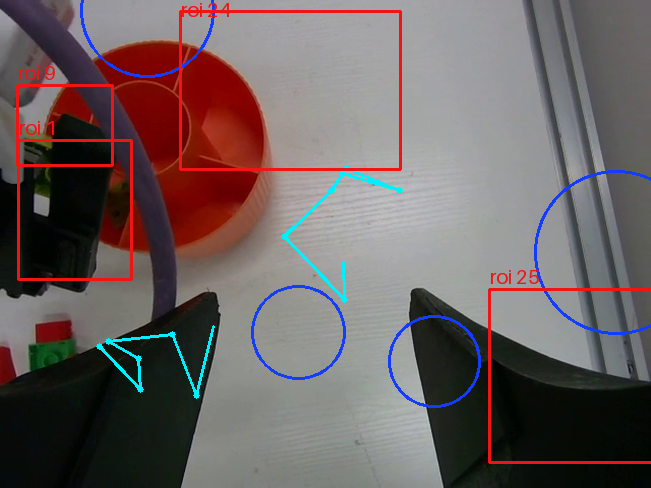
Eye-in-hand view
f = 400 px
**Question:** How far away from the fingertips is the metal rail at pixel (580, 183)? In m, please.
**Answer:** Estimated at 0.362m.

